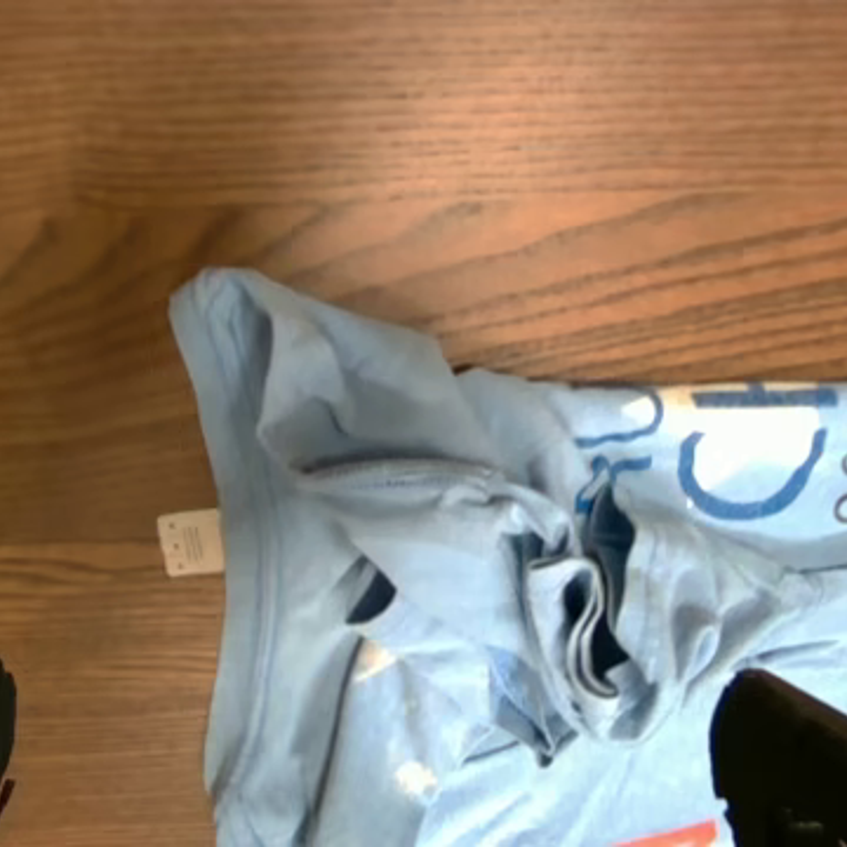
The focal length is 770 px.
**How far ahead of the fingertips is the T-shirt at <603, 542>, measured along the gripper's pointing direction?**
17.1cm

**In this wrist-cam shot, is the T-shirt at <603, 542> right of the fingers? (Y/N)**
Y

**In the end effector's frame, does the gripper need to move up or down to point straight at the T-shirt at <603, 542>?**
down

